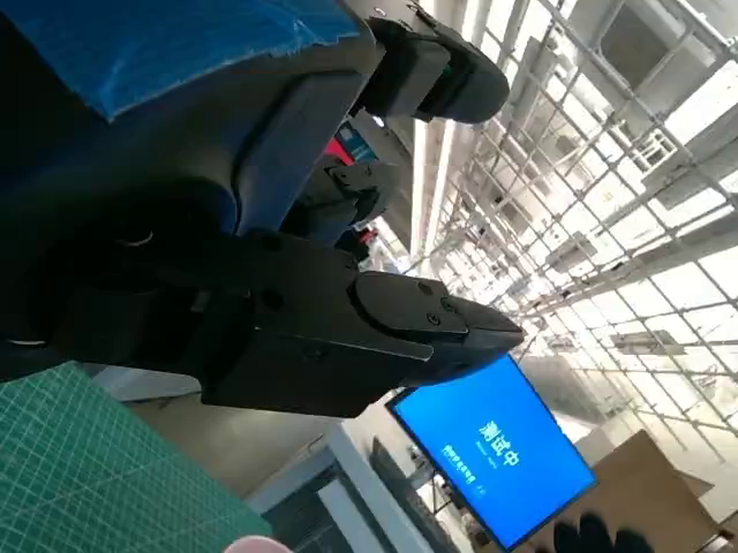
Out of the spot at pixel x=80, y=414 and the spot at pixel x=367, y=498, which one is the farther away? It's the spot at pixel x=367, y=498.
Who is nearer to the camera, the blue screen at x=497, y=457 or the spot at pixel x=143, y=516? The spot at pixel x=143, y=516, I think.
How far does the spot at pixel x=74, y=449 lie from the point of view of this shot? It's 344 mm away.
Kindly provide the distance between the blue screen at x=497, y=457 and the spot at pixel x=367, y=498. About 382 mm.
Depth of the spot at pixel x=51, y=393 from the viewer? Maybe 360 mm.
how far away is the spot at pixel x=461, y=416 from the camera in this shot 1172 mm or so.
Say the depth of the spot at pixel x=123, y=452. Estimated at 392 mm.
